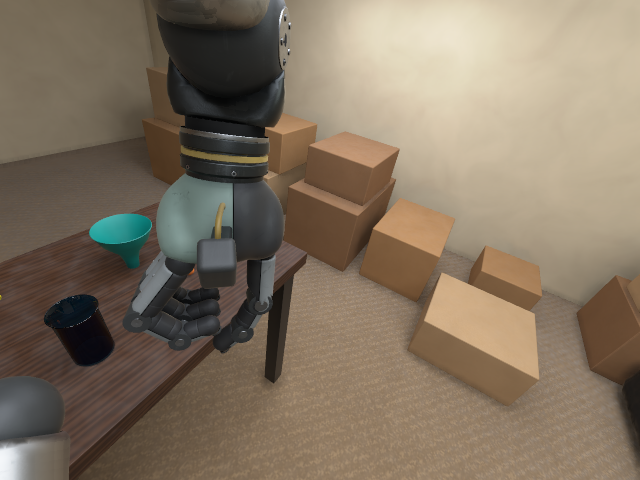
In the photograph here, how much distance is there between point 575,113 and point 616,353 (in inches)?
56.21

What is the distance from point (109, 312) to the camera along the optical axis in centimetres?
68.6

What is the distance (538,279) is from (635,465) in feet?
3.307

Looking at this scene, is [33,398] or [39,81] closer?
[33,398]

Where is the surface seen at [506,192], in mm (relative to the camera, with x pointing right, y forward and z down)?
(1388, 2131, -353)

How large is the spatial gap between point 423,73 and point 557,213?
4.523 ft

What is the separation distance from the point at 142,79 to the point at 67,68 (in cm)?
73.0

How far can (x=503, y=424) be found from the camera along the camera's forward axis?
140.7 cm

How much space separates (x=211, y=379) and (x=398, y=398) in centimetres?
92.3

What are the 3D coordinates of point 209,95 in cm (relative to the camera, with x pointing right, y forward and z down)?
(-6.9, 17.9, -9.0)

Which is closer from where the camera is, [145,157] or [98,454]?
[98,454]

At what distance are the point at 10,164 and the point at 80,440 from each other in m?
3.421

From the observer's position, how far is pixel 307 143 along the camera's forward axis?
7.951ft

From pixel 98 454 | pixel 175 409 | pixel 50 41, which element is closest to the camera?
pixel 98 454

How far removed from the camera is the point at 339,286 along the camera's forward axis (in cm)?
200.3

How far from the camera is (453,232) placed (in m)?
2.470

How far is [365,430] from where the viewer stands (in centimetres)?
129.4

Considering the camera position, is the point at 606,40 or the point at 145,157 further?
the point at 145,157

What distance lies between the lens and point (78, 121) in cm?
298.7

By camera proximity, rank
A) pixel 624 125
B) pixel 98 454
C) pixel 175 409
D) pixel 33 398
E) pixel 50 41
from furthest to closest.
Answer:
1. pixel 50 41
2. pixel 624 125
3. pixel 175 409
4. pixel 98 454
5. pixel 33 398

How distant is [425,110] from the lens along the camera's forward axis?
7.082 feet

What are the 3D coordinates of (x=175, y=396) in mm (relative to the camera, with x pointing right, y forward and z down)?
(-651, 1291, 705)

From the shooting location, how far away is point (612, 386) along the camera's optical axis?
1.676m
